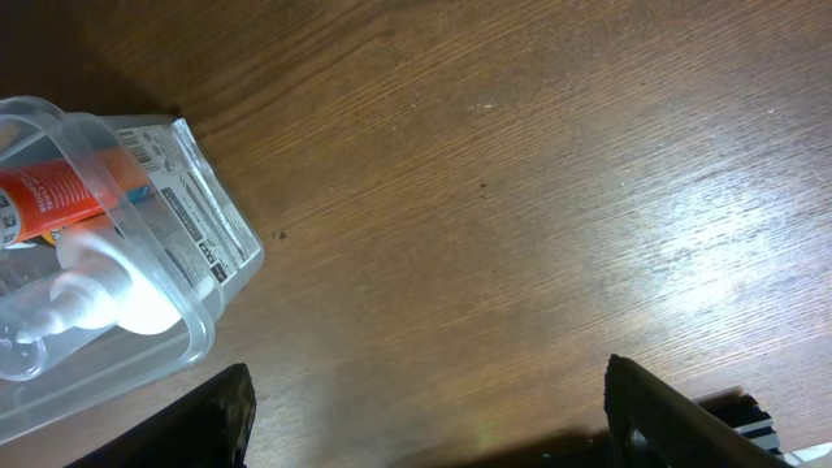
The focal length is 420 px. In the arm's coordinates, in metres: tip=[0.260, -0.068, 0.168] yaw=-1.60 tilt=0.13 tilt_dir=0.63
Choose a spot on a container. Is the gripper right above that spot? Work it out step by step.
Container: pixel (180, 239)
Spot straight below the gripper: (436, 197)
Offset right in the image ≈ -0.124 m
Offset up in the image ≈ -0.007 m
Image right, in the arm's axes = (cos(yaw), sin(yaw)) = (cos(-1.60), sin(-1.60)) = (-0.029, -1.000)
Image up, in the arm's axes = (-sin(yaw), cos(yaw)) = (1.000, -0.029)
Move = offset right · image right + offset up · image up = -0.124 · (-0.029, -1.000) + (-0.007) · (1.000, -0.029) = (-0.003, 0.124) m
Goal = tip + move = (0.260, -0.068) + (-0.003, 0.124) = (0.257, 0.056) m
Length of the move = √((-0.003)² + 0.124²) = 0.124 m
Lined up (within 0.02 m)? 0.124 ≥ 0.02, so no
